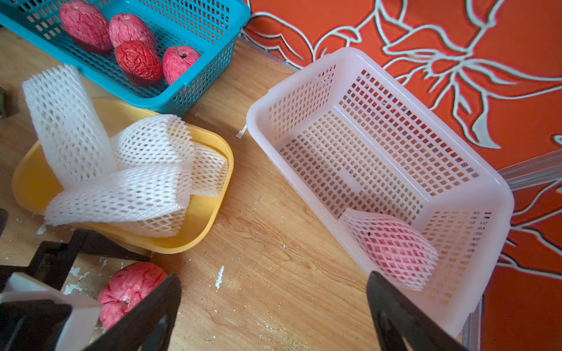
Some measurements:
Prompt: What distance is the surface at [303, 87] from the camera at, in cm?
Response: Close to 32.5cm.

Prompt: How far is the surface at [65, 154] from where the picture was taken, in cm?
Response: Somewhere near 23.8cm.

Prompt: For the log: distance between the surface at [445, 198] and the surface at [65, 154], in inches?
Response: The distance is about 22.7in.

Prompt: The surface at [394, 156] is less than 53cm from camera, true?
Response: yes

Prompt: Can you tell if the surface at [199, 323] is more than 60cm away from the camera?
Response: no

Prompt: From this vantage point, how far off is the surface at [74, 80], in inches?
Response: Approximately 9.6in.

